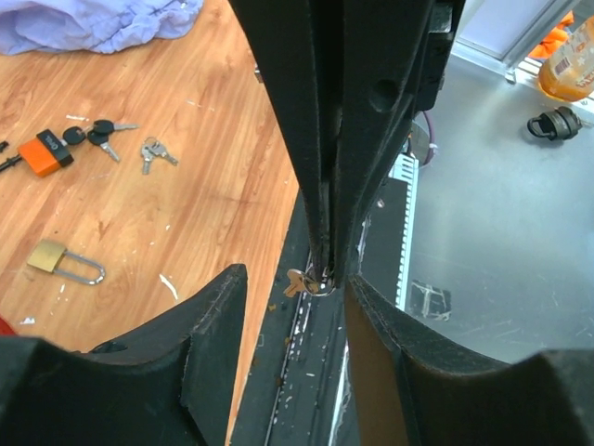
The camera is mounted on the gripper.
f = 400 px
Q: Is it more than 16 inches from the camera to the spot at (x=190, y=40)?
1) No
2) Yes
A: 2
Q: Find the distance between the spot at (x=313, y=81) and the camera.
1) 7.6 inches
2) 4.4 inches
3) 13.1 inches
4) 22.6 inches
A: 2
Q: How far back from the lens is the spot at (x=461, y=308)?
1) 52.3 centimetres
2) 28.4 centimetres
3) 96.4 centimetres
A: 1
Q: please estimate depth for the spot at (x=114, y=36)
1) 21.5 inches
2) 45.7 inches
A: 1
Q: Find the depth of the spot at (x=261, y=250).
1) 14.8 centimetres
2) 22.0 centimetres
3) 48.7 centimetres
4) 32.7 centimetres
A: 3
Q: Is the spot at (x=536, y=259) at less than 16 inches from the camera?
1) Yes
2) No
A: 2
